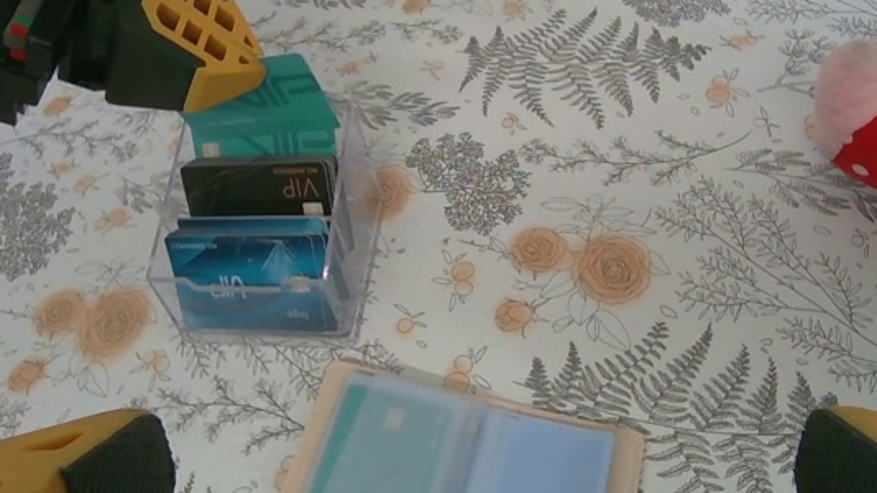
From the tips of the fingers, how far forward along the approach axis is the teal credit card at (365, 470)? Answer in a sentence.
It's 14 cm.
What left/right and up/down correction puts the teal credit card at (365, 470) dead ahead of the jaws? Answer in a sentence.
It needs 5 cm left and 17 cm down.
